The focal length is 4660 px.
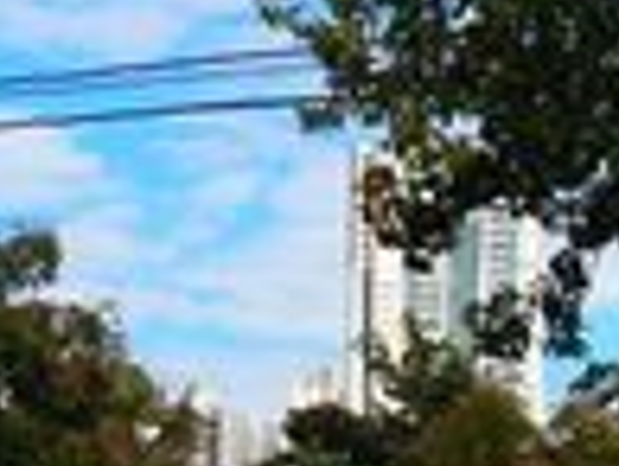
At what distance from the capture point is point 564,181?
50.5 feet

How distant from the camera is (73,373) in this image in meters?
14.7

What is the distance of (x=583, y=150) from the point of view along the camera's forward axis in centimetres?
1511

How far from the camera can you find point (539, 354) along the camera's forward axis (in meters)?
16.1
